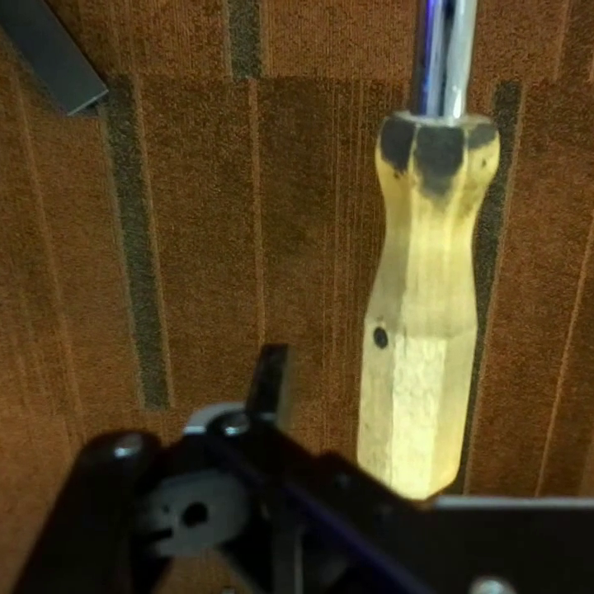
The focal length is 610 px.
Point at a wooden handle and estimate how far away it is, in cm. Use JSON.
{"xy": [436, 155], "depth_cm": 14.7}
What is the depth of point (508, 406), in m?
1.270
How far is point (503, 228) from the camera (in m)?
1.089
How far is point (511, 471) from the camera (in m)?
1.352
